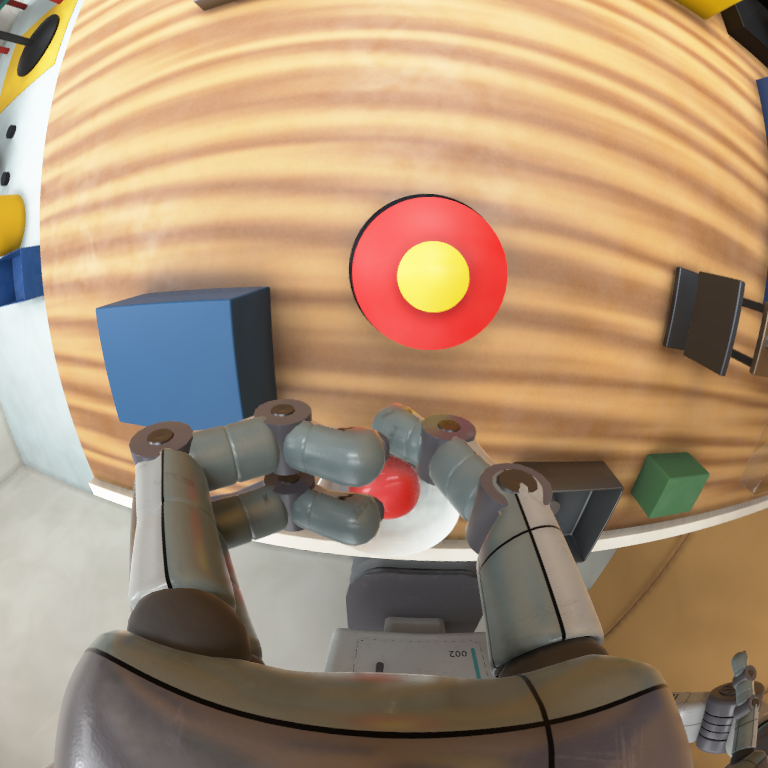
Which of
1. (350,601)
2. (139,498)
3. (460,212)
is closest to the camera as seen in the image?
(139,498)

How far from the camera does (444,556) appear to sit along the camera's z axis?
0.394 meters

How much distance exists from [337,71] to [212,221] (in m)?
0.187

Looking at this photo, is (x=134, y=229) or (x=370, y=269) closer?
(x=370, y=269)

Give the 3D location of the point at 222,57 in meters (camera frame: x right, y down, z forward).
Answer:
(-0.165, -0.333, 0.201)

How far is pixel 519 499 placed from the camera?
0.072 metres

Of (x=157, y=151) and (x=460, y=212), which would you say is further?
(x=157, y=151)

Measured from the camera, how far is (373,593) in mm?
623

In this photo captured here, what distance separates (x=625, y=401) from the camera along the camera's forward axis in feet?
1.039

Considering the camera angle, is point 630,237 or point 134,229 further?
point 134,229

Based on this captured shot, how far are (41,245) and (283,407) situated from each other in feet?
1.786

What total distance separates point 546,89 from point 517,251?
0.172 meters

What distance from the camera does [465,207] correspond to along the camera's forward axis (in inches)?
7.02

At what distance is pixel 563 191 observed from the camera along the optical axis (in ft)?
0.799

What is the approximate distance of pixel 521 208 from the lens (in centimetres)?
25.5

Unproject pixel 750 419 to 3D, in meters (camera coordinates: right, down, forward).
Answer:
(0.588, 0.057, 0.311)

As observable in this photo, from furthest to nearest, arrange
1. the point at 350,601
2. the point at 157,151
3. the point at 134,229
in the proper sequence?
the point at 350,601 → the point at 134,229 → the point at 157,151

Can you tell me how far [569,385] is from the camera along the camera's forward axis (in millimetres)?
315

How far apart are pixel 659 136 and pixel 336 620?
184.4 centimetres

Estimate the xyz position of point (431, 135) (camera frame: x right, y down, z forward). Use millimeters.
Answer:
(41, -214, 236)

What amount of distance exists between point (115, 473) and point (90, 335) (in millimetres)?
234

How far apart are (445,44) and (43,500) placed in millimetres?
3280

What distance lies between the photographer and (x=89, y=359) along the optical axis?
13.41 inches
